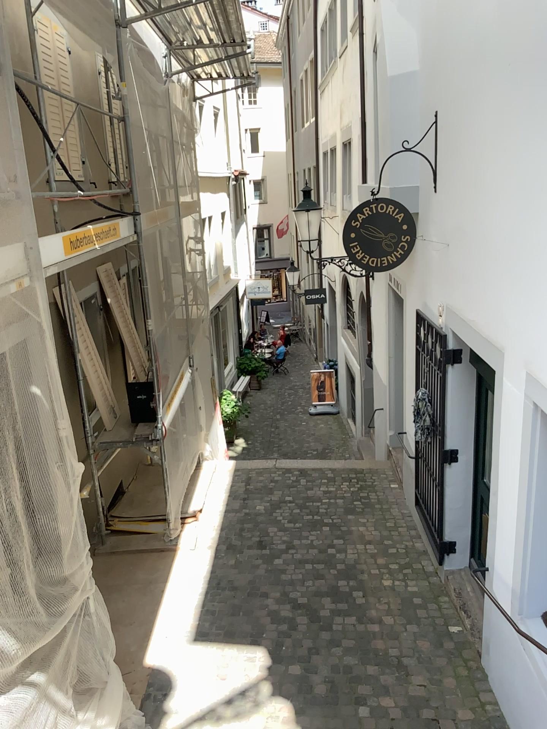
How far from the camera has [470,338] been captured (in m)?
4.21

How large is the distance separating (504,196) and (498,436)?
1.32 m

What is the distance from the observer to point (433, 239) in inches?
186

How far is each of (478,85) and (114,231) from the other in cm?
254

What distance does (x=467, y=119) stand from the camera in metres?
3.77

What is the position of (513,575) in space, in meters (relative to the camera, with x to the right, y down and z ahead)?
(1.32, 1.18, 3.38)

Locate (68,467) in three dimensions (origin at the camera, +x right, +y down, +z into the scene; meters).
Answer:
(-1.03, 0.52, 3.04)

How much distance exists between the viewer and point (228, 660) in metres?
4.33

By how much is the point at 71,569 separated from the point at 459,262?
306 cm

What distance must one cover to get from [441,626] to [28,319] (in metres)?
3.79

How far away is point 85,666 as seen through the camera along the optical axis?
3430 mm

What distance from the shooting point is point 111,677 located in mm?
3639

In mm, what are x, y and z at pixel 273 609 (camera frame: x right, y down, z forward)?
(-9, 2020, 4973)

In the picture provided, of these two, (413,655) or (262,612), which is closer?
(413,655)

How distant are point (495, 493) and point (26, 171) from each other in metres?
2.99

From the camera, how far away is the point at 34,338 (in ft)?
9.19

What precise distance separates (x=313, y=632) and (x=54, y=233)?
11.2 feet

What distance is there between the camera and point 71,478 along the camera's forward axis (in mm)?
3068

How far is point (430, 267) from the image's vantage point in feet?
16.0
